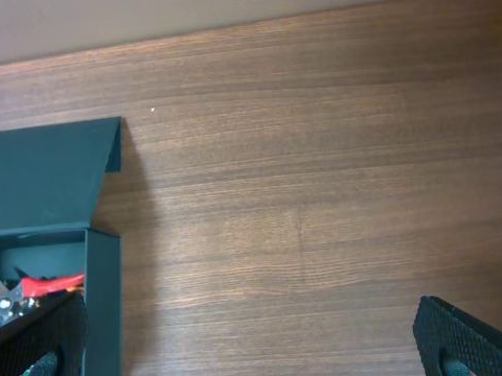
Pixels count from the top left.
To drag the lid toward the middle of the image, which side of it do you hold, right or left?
Right
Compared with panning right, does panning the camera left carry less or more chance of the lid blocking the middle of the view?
More
